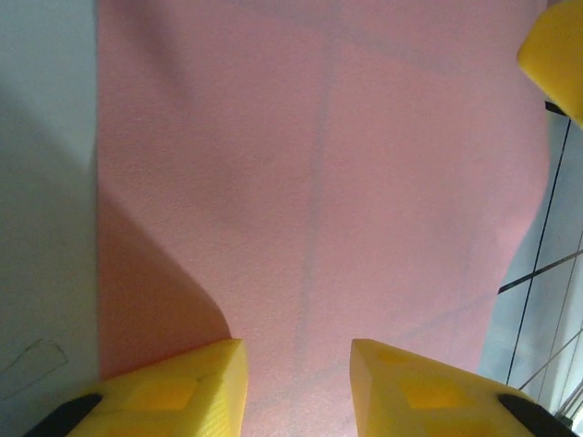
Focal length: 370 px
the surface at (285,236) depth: 9 cm
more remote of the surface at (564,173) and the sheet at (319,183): The surface at (564,173)
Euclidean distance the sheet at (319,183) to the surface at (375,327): 6 cm
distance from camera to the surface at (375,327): 13 cm
